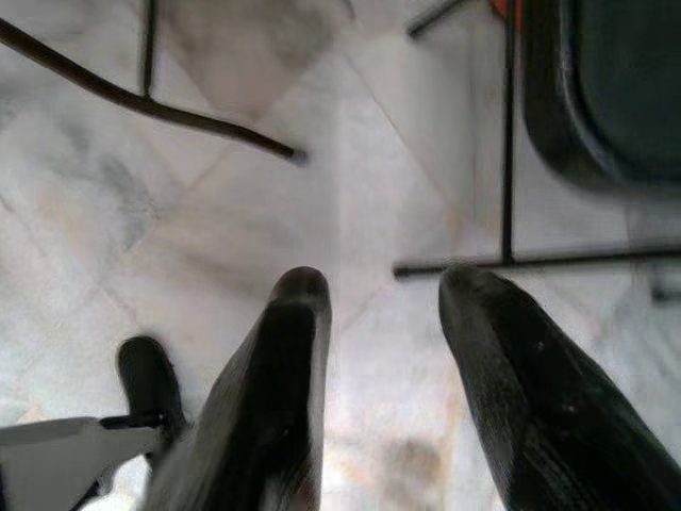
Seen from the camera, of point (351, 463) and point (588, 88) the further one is point (351, 463).
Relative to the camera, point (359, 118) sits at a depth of 28 inches.
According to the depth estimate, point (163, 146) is 26 inches from the camera.
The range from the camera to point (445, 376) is 26 inches.
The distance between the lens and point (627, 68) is 11 inches.
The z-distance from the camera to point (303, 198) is 27 inches.
